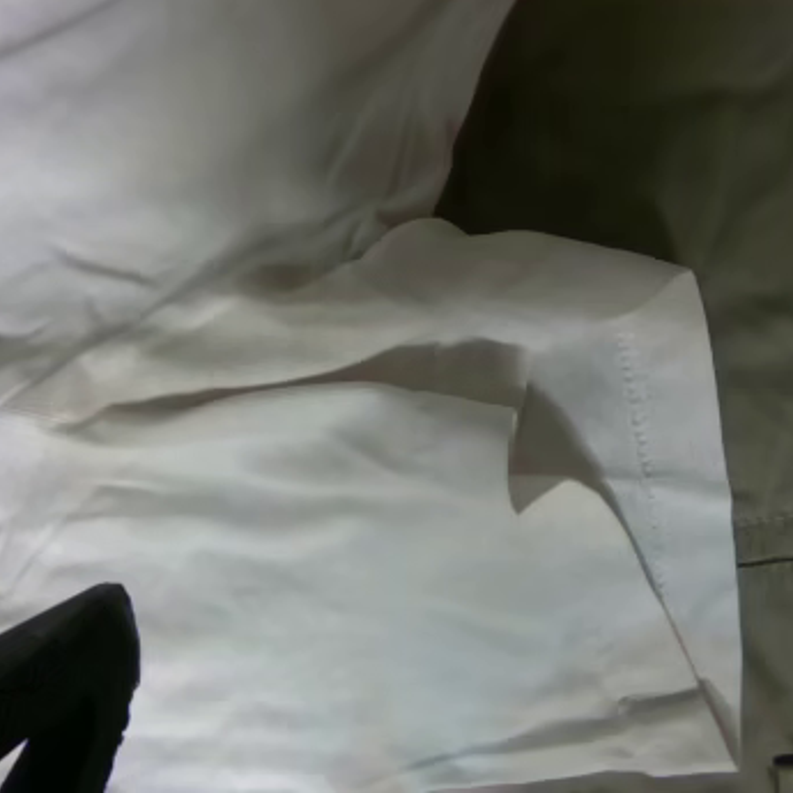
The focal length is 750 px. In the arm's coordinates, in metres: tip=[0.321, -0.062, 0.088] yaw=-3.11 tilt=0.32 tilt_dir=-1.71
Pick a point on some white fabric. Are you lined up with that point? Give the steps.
White fabric: pixel (373, 456)
Going straight down, the gripper lands at: (481, 478)
Offset right in the picture ≈ -0.027 m
Offset up in the picture ≈ 0.005 m
Picture right, in the arm's axes = (cos(yaw), sin(yaw)) = (cos(-3.11), sin(-3.11)) = (-1.000, -0.032)
Picture up, in the arm's axes = (-sin(yaw), cos(yaw)) = (0.032, -1.000)
Move = offset right × picture right + offset up × picture up = -0.027 × (-1.000, -0.032) + 0.005 × (0.032, -1.000) = (0.027, -0.004) m
New position = tip + move = (0.321, -0.062) + (0.027, -0.004) = (0.348, -0.066) m
Distance to move = √(0.027² + (-0.004)²) = 0.027 m
Lined up (within 0.02 m)? 0.027 ≥ 0.02, so no
